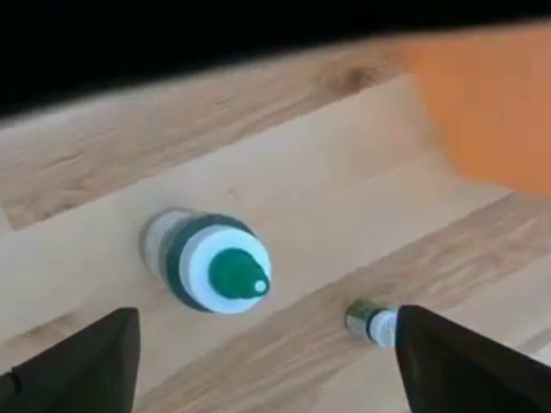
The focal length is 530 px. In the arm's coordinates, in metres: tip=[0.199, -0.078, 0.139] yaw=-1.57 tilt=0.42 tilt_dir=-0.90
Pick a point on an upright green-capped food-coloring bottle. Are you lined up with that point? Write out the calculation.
Upright green-capped food-coloring bottle: at (220, 263)
Spot straight below the gripper: (205, 293)
Offset right in the picture ≈ 0.005 m
Offset up in the picture ≈ 0.009 m
Picture right, in the arm's axes = (cos(yaw), sin(yaw)) = (cos(-1.57), sin(-1.57)) = (0.001, -1.000)
Picture up, in the arm's axes = (-sin(yaw), cos(yaw)) = (1.000, 0.001)
Move = offset right · picture right + offset up · picture up = 0.005 · (0.001, -1.000) + 0.009 · (1.000, 0.001) = (0.009, -0.005) m
New position = tip + move = (0.199, -0.078) + (0.009, -0.005) = (0.208, -0.083) m
Length of the move = √(0.009² + (-0.005)²) = 0.010 m
Lined up (within 0.02 m)? 0.010 < 0.02, so yes
